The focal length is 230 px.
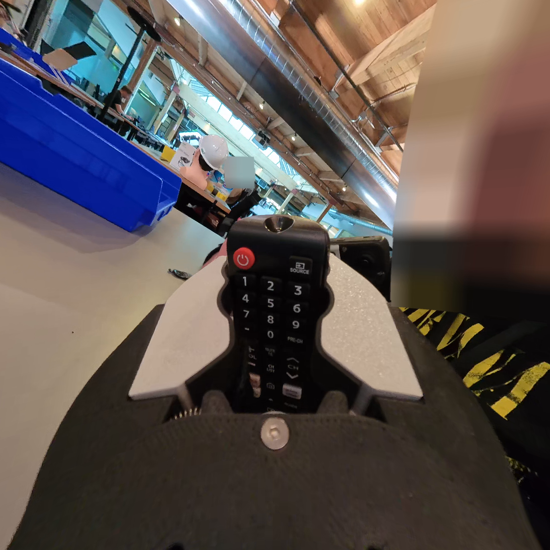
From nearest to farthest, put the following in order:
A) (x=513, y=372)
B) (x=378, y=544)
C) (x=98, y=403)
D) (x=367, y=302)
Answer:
(x=378, y=544) → (x=98, y=403) → (x=367, y=302) → (x=513, y=372)

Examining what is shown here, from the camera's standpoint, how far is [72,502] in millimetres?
43

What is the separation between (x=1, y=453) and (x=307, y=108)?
482.0 cm

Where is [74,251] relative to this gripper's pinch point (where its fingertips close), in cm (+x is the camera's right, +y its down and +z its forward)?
(-21.7, -1.6, 10.6)

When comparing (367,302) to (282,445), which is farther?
(367,302)

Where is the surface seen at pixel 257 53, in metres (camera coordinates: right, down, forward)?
(-0.254, -3.298, 3.435)

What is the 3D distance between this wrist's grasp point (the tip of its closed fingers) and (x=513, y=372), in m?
0.30

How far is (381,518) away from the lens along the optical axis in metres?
0.04

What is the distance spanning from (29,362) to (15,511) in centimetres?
7.6

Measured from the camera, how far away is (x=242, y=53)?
3425 mm

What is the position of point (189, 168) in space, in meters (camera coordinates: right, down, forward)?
(-0.608, -0.752, 1.635)

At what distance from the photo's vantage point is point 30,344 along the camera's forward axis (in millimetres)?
146

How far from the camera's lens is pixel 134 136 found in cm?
488.7

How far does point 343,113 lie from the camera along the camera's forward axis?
366.1 centimetres

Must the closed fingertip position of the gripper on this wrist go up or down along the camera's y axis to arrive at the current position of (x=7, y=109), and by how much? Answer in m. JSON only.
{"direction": "up", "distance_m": 0.191}

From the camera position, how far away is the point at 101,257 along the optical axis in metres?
0.27

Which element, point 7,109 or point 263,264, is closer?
point 263,264

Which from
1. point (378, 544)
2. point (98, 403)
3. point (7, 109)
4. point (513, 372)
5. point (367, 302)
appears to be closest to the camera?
point (378, 544)

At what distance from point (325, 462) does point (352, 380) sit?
0.02 m

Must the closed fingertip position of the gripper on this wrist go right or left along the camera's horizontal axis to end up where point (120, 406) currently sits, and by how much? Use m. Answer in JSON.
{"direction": "left", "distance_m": 0.039}

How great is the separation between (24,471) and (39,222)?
0.837ft

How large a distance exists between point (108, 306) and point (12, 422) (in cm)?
11.2

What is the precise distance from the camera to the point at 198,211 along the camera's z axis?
2204 mm

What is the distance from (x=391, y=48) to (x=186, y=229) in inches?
134.91

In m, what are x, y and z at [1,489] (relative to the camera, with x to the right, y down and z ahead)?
(-0.113, 0.089, 0.095)

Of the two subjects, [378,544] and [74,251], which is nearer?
[378,544]

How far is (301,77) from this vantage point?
3236 millimetres
